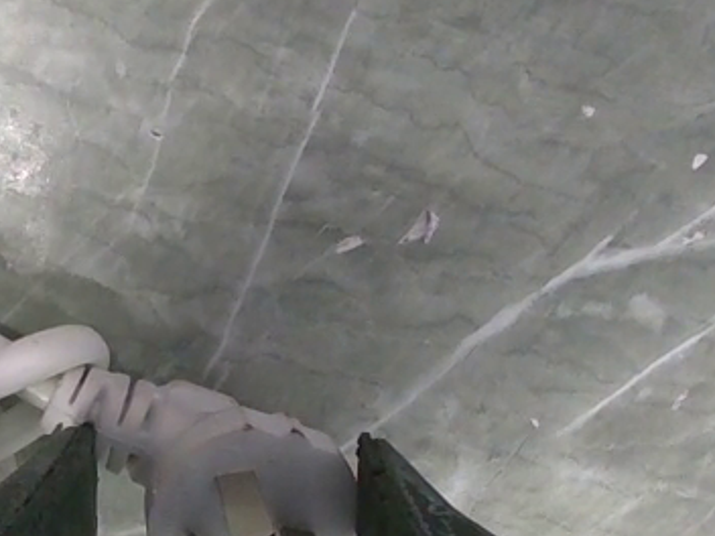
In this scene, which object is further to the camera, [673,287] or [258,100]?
[673,287]

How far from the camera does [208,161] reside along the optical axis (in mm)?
148

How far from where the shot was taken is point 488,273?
16.4cm

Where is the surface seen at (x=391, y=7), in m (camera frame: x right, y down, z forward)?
(0.005, -0.041, 0.143)

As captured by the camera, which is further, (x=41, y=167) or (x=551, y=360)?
(x=551, y=360)

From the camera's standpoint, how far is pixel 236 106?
0.14 m

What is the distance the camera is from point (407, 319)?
0.544 feet

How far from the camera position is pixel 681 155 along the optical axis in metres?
0.16

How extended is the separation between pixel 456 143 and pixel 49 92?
0.222 ft

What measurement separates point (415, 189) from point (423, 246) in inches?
0.43

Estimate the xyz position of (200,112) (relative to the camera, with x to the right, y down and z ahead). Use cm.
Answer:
(-2.6, -2.5, 14.5)

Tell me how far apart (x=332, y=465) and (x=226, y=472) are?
0.02 m

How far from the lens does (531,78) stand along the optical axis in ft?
0.49

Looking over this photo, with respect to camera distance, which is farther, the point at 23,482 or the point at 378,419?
the point at 378,419

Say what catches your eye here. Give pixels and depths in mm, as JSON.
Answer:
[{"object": "tabletop", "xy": [671, 179], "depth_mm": 162}]

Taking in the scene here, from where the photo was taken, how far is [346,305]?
0.534 ft

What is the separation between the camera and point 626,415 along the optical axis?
0.598 feet

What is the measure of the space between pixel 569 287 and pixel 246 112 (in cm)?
6.8
